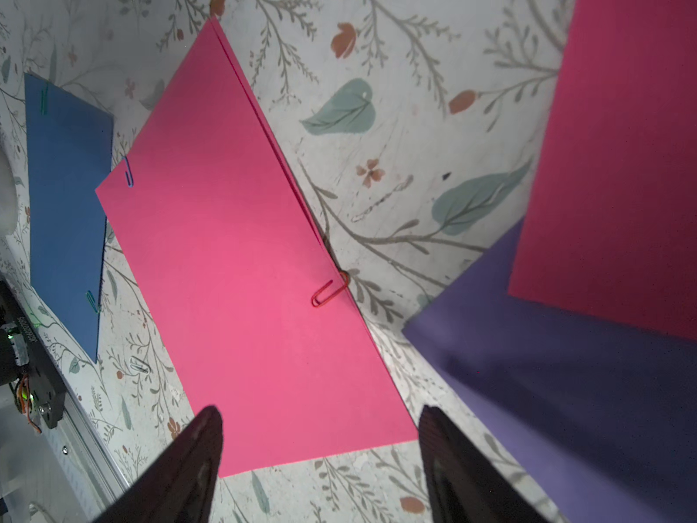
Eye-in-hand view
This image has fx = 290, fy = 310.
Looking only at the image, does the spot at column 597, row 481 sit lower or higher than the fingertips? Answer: The spot at column 597, row 481 is lower in the image.
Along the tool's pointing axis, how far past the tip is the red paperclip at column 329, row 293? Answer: Counting only the direction the gripper points, the red paperclip at column 329, row 293 is ahead of the jaw tips by 5.1 cm.
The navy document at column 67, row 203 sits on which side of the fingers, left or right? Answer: For alignment with the navy document at column 67, row 203, the direction of travel is left.
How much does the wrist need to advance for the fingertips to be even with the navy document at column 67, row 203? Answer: Along the tool axis, the navy document at column 67, row 203 sits beyond the tool tip by 18.6 cm.
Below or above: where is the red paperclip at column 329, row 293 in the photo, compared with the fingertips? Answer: The red paperclip at column 329, row 293 appears above the fingertips in the photo.
